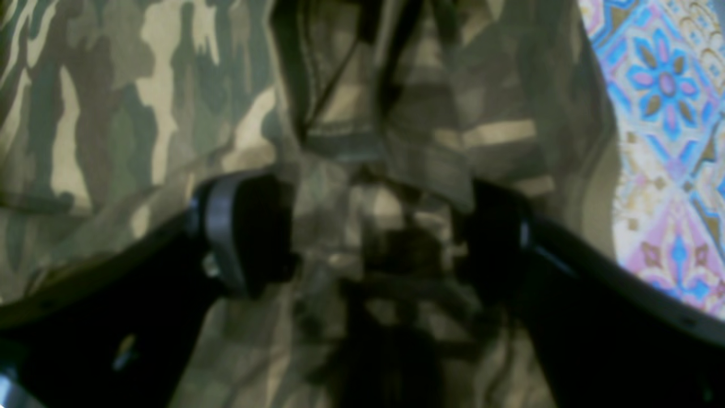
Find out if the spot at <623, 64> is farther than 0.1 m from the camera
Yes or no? yes
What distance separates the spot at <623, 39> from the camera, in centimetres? 20.4 cm
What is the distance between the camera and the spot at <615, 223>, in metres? 0.192 m
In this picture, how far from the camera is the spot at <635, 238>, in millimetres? 194 mm
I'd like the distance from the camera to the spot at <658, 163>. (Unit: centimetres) 20.1 cm
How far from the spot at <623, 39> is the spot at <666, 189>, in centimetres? 10.3 cm
